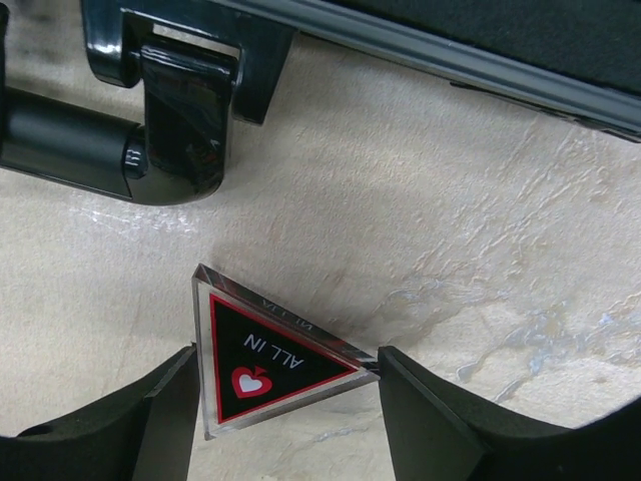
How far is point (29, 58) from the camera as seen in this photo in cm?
11.9

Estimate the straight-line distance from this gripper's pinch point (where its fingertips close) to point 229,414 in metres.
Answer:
0.034

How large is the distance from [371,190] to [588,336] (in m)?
0.097

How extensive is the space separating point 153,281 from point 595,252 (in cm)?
14.8

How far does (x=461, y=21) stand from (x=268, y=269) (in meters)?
0.097

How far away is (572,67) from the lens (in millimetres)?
74

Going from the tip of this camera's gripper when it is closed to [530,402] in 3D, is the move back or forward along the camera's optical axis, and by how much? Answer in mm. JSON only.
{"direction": "forward", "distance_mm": 26}

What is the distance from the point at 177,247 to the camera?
0.467 ft

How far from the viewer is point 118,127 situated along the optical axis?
0.107m

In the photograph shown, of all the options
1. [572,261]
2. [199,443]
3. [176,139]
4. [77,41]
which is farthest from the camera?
[199,443]

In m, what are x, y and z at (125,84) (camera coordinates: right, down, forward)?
(-0.037, -0.030, 0.081)

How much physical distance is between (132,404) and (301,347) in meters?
0.067

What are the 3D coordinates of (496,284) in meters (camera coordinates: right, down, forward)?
(0.059, 0.015, 0.150)

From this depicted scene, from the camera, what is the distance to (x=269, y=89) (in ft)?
0.254

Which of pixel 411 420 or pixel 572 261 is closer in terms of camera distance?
pixel 411 420

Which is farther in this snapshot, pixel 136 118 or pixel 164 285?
pixel 164 285

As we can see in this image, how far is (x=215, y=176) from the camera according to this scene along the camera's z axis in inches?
4.28

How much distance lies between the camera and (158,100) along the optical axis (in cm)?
8.6

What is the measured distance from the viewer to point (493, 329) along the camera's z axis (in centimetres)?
15.7

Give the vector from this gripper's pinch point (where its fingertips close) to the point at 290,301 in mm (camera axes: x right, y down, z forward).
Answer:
(0, -17, 6)

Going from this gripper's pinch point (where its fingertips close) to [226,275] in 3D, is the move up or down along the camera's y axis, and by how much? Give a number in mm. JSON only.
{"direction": "up", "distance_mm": 26}

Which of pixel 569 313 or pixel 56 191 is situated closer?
pixel 56 191

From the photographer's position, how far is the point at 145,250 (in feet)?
0.468

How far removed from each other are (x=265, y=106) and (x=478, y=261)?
96 millimetres

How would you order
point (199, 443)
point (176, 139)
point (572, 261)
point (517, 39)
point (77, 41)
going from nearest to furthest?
point (517, 39), point (176, 139), point (77, 41), point (572, 261), point (199, 443)

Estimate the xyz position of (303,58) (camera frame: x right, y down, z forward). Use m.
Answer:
(-0.005, -0.050, 0.121)
